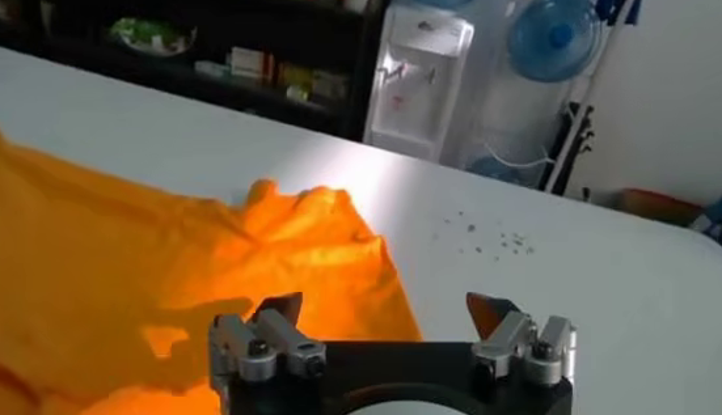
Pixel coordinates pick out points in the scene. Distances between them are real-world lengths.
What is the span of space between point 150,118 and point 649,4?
68.69 inches

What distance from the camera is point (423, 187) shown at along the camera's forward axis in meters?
0.56

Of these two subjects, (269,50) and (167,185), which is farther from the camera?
(269,50)

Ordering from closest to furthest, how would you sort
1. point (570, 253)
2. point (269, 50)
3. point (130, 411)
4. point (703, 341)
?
point (130, 411)
point (703, 341)
point (570, 253)
point (269, 50)

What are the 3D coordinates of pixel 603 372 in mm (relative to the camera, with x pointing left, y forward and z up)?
(-197, 347, -134)

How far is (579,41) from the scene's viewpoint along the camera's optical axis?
124.3 cm

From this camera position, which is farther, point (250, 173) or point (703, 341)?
point (250, 173)

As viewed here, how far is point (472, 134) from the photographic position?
1.83 metres

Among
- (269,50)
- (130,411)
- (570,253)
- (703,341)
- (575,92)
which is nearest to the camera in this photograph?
(130,411)

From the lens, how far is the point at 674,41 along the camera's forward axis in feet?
5.13

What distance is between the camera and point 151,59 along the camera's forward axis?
5.990 ft

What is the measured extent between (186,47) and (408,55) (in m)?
1.08

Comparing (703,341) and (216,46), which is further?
(216,46)

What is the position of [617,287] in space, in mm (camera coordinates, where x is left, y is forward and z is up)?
(-270, 447, -84)

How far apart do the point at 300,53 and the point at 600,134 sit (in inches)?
52.60

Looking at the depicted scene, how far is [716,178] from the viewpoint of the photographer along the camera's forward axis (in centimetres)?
176.9

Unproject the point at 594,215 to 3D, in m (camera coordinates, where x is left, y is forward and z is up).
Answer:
(-0.318, 0.579, -0.011)

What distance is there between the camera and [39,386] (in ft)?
0.86

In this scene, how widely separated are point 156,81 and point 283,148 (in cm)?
182.4

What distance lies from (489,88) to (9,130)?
5.187 feet

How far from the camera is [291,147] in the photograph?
60.0 centimetres

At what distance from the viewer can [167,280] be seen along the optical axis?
354 mm

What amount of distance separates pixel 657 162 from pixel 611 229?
5.137ft
